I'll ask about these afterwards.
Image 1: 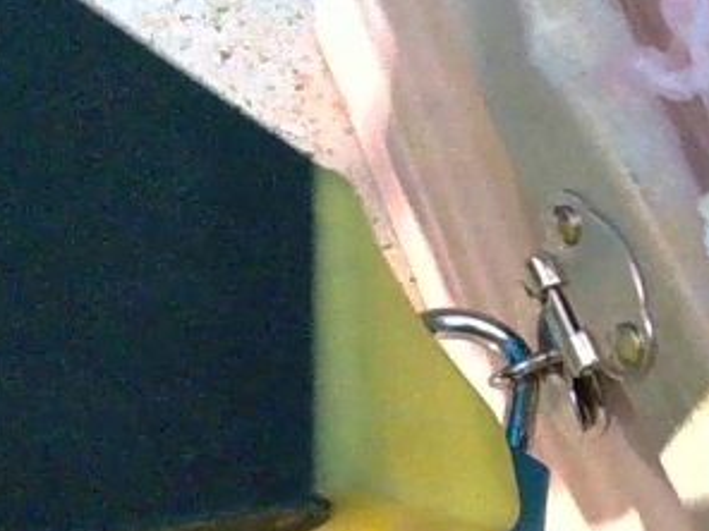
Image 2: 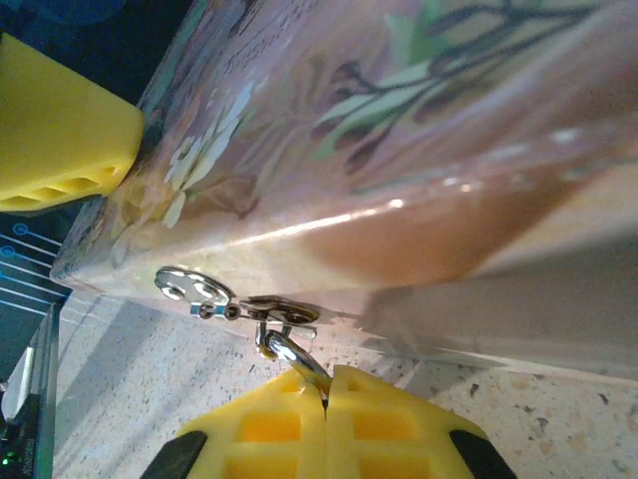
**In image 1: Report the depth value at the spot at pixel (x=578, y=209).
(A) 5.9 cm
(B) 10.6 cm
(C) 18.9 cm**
(B)

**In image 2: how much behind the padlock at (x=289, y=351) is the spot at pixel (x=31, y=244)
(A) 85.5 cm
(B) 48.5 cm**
(B)

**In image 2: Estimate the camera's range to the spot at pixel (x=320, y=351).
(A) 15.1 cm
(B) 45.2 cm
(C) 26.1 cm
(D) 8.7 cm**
(A)

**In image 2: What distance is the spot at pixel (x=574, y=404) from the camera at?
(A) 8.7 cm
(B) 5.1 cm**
(A)

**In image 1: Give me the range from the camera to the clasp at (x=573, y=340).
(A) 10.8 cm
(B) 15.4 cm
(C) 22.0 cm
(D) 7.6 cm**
(A)

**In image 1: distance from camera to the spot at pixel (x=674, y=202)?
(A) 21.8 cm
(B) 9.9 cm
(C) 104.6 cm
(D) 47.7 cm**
(B)

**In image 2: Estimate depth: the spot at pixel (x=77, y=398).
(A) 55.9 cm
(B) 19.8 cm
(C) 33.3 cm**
(C)

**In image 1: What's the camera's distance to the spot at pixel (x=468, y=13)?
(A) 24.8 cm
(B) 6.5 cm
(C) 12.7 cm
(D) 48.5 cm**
(C)

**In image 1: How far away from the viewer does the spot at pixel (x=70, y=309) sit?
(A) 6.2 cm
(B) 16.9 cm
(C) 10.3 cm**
(A)

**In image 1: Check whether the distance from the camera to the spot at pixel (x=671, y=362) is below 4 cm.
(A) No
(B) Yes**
(A)

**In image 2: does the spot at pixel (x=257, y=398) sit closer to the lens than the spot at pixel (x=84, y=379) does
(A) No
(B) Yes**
(B)

